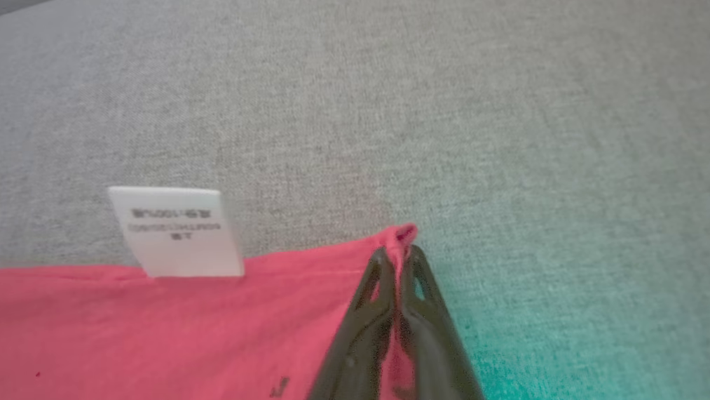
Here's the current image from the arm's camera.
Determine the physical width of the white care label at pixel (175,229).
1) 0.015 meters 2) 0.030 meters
2
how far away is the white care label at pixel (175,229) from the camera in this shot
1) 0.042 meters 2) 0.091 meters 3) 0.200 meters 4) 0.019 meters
2
